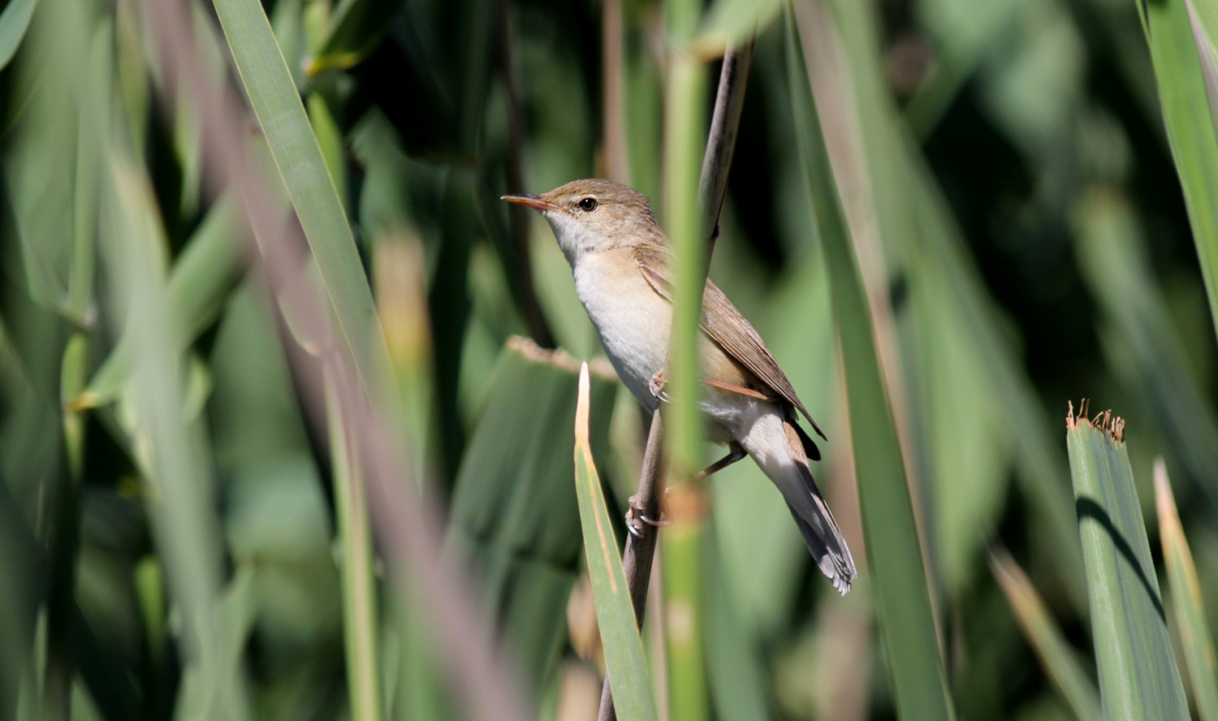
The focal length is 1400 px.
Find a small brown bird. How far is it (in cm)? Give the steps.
Position in the image: (726, 348)
Endpoints: (558, 187), (854, 575)
Apparent size = √((854 − 558)² + (575 − 187)²) = 488 px
True size ≈ 11.6 cm
Depth = focal length × true size ÷ apparent size = 1400 × 11.6 ÷ 488 = 33.3 cm
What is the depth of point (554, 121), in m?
0.402
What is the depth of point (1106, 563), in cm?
22.0
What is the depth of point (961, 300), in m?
0.301
